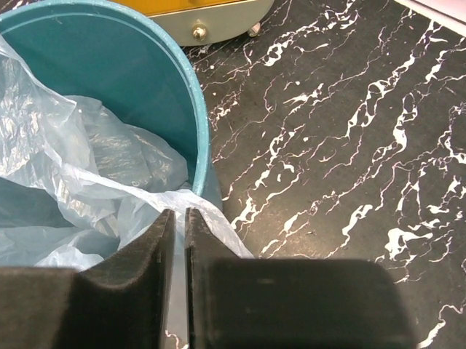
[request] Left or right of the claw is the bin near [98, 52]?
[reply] left
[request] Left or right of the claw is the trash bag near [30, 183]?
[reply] left
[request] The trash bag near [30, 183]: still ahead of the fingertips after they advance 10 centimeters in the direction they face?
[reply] no
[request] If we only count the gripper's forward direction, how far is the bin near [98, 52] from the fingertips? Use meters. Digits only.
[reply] 0.176
